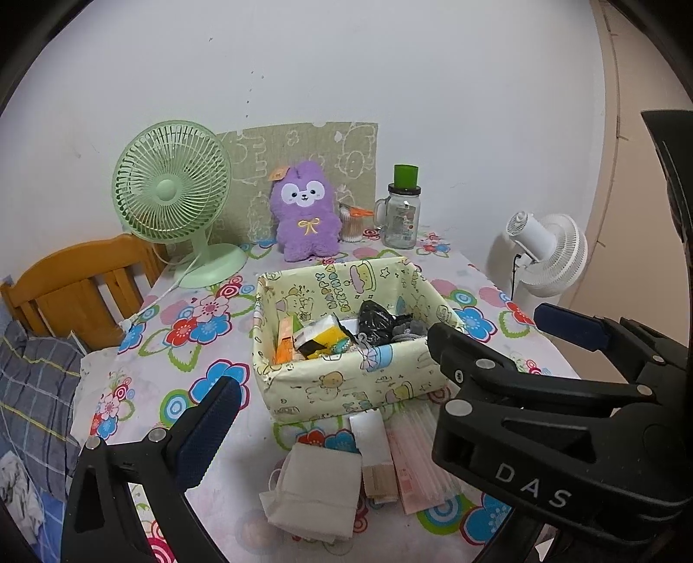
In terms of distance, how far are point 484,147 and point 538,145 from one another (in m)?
0.265

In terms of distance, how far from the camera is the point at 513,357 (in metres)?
0.322

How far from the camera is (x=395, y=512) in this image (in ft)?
0.592

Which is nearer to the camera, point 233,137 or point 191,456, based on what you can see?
point 191,456

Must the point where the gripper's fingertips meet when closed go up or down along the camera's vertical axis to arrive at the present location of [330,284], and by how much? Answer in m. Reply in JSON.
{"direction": "up", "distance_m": 0.058}

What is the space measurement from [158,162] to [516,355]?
1.988 ft

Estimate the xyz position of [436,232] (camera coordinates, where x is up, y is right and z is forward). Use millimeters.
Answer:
(207, 257, 736)

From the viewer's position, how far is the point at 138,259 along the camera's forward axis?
51.4 cm

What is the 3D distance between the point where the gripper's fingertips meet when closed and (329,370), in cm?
7.7

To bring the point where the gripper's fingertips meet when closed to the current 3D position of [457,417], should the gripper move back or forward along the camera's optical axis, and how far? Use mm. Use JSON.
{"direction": "back", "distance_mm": 72}

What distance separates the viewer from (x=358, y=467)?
0.207 metres

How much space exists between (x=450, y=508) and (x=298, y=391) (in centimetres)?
18.1

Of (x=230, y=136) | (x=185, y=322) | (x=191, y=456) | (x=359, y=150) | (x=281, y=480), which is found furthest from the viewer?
(x=359, y=150)

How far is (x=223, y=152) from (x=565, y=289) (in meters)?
0.896

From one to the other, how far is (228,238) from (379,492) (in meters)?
0.624

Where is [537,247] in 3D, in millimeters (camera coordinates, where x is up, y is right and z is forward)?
(162, 552, 628)

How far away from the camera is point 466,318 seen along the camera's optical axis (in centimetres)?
39.4

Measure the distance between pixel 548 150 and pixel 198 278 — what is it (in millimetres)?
1138

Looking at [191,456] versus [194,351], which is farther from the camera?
[194,351]

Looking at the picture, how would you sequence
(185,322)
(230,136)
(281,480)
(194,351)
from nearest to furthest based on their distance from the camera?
(281,480), (194,351), (185,322), (230,136)

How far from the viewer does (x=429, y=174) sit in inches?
24.81

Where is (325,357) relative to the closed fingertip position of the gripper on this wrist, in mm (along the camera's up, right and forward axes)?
(-8, -18, 74)

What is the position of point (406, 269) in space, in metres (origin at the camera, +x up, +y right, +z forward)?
(0.043, 0.074, 0.337)

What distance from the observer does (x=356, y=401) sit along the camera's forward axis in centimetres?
24.7

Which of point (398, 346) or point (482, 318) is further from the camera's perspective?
point (482, 318)

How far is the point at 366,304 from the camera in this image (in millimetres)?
344

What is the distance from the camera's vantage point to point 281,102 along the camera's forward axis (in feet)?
1.477
